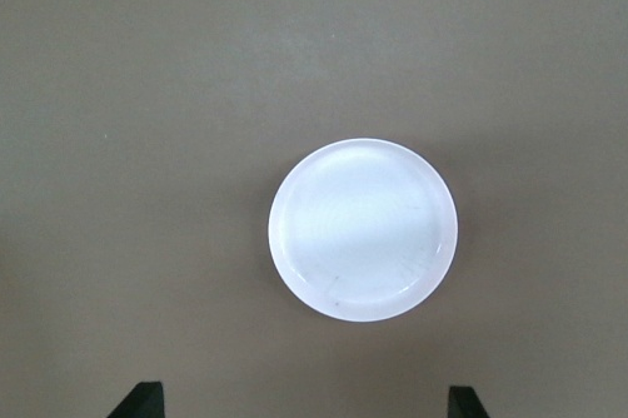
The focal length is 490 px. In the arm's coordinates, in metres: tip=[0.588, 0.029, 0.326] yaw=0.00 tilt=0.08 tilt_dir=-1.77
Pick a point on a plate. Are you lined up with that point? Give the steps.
Plate: at (362, 215)
Spot straight below the gripper: (332, 216)
Error right in the image ≈ 0.030 m
Error up in the image ≈ 0.000 m
Image right, in the arm's axes = (cos(yaw), sin(yaw)) = (cos(0.00), sin(0.00)) = (1.000, 0.000)
Image up, in the arm's axes = (-sin(yaw), cos(yaw)) = (0.000, 1.000)
Move = error right × image right + error up × image up = 0.030 × (1.000, 0.000) + 0.000 × (0.000, 1.000) = (0.030, 0.000) m
Goal = tip + move = (0.588, 0.029) + (0.030, 0.000) = (0.618, 0.029) m
Distance to move = √(0.030² + 0.000²) = 0.030 m
Lined up (within 0.02 m)? 0.030 ≥ 0.02, so no
